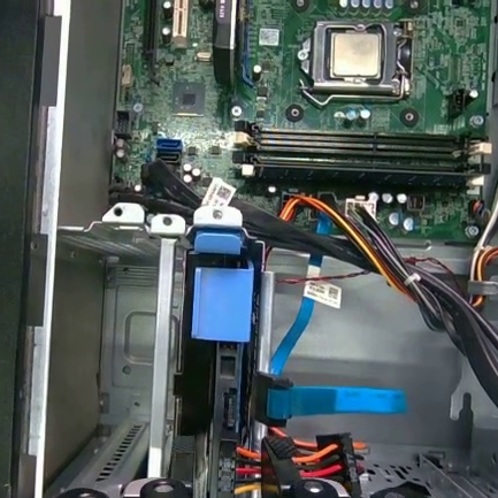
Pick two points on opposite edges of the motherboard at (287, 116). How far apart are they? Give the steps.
Physical span ~ 24.3 cm
Endpoints: (116, 112), (485, 121)
Span in the image = sqrt((485 - 116)**2 + (121 - 112)**2) = 369 px
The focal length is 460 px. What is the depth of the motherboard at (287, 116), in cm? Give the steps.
Distance from the camera = focal length * physical span / span in the image = 460 * 24.3 / 369 = 30.3 cm
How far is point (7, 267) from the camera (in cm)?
15.2
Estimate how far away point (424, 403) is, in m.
0.314
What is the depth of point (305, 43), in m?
0.304
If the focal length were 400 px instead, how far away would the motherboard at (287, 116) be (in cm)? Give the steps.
Distance from the camera = focal length * physical span / span in the image = 400 * 24.3 / 369 = 26.3 cm
